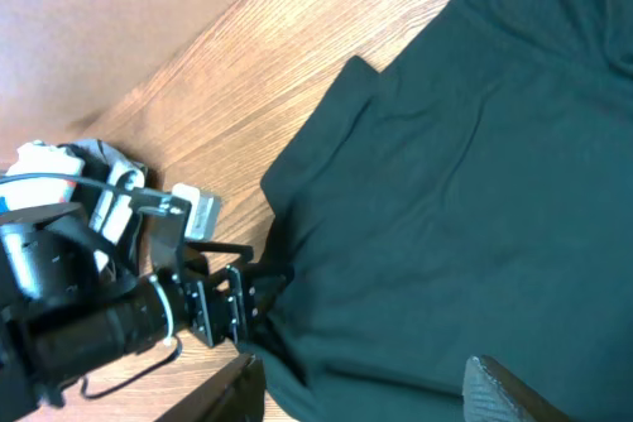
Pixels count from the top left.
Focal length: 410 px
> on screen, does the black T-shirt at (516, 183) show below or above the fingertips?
In the picture, the black T-shirt at (516, 183) is above the fingertips.
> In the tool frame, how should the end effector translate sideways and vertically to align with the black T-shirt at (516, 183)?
Go 4.8 inches right and 1.4 inches down.
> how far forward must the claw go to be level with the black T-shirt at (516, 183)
The black T-shirt: 9.6 inches.
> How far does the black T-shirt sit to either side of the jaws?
Close to 4.8 inches right.
